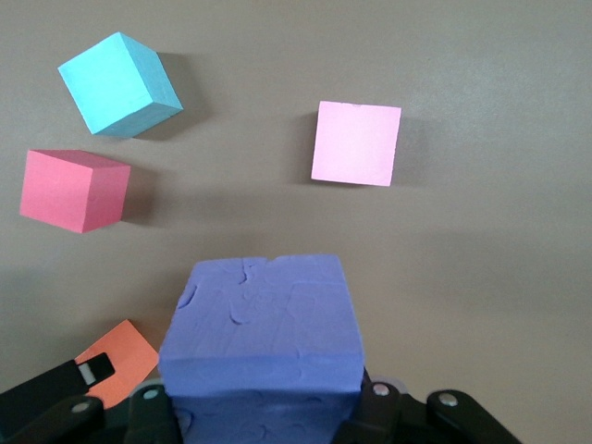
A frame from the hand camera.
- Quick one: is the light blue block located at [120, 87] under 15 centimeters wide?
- yes
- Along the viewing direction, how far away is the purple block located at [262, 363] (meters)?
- 0.103 meters
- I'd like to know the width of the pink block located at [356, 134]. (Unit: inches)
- 2.4 inches
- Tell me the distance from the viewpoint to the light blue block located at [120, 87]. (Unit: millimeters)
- 283 millimeters
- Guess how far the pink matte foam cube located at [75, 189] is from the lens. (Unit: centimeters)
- 30.2 centimeters
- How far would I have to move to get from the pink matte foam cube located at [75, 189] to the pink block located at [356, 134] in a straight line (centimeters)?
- 23.9 centimeters
